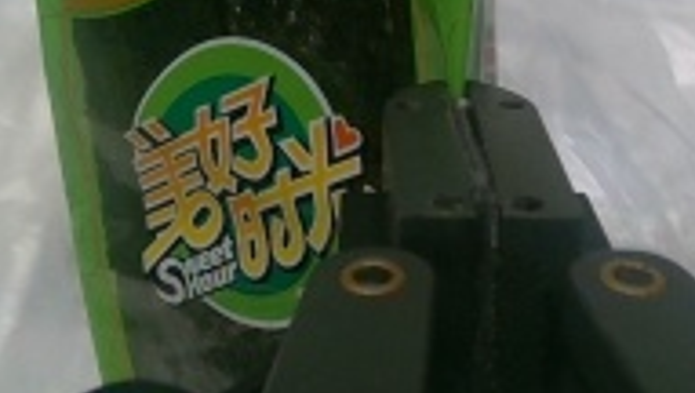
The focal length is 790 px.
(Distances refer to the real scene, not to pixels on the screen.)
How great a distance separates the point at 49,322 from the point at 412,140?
0.601 feet

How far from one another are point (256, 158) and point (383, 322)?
0.079 m

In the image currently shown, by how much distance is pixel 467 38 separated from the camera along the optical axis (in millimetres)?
114

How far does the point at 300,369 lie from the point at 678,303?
0.107 feet

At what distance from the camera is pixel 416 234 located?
0.260 ft

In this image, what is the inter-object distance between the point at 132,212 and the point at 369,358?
111mm

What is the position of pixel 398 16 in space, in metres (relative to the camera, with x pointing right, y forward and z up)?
(0.008, 0.119, 0.028)

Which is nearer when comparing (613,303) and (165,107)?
(613,303)

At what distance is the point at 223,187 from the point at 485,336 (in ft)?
0.257

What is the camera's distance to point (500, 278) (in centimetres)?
8.0

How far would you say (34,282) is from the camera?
24.3cm

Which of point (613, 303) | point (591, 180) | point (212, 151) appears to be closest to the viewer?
point (613, 303)

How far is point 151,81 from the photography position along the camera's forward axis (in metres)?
0.153

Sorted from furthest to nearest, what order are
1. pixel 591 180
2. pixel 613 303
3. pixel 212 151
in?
pixel 591 180, pixel 212 151, pixel 613 303

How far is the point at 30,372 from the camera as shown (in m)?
0.238

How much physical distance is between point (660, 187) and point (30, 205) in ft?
0.600

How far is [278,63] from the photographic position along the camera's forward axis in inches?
5.29

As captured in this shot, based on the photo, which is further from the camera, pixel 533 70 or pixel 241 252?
pixel 533 70

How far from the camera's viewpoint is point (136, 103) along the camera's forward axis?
0.157m

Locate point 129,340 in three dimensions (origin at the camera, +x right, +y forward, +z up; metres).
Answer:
(-0.045, 0.172, -0.029)

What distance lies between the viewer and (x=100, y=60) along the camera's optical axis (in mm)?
161

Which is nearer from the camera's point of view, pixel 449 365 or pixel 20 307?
pixel 449 365

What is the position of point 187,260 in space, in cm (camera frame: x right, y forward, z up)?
(-3.1, 15.9, -1.2)
